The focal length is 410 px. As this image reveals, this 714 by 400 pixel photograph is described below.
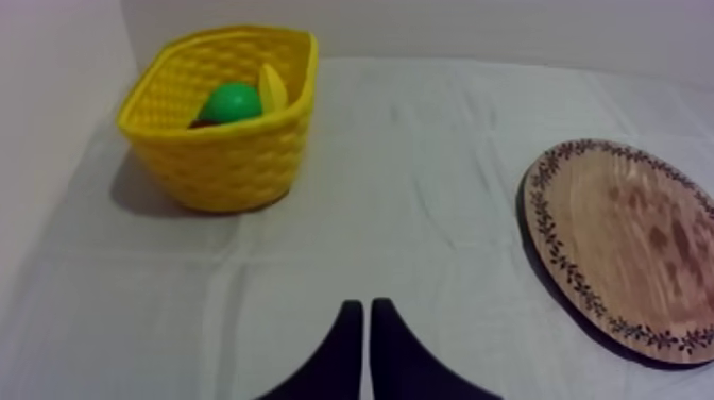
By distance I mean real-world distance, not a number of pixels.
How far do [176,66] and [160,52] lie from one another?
0.091ft

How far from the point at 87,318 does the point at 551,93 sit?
0.642m

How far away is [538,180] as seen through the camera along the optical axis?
1.306ft

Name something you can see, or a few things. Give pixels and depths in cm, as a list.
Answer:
- yellow basket [223,149]: 31.3 cm
- green fruit [231,104]: 40.6 cm
- banana [273,88]: 44.2 cm
- wooden board [627,245]: 34.1 cm

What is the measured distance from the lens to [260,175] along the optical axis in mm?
353

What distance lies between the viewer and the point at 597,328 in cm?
28.3

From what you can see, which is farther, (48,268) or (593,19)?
(593,19)

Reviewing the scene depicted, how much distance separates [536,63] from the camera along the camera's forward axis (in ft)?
2.015

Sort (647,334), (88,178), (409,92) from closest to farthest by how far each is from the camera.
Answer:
(647,334)
(88,178)
(409,92)

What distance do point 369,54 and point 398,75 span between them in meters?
0.078

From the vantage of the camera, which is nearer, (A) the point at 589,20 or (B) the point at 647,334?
(B) the point at 647,334

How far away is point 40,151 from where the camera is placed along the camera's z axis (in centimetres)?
38.8

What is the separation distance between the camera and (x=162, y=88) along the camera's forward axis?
1.325 ft

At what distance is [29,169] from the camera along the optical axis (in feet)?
1.205

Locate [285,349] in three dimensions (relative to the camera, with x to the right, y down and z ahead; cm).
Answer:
(-5.3, 10.8, 29.0)

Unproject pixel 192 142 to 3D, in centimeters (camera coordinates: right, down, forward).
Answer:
(-12.8, -4.8, 30.0)

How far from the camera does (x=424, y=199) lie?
399 millimetres

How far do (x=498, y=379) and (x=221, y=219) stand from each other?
286 mm
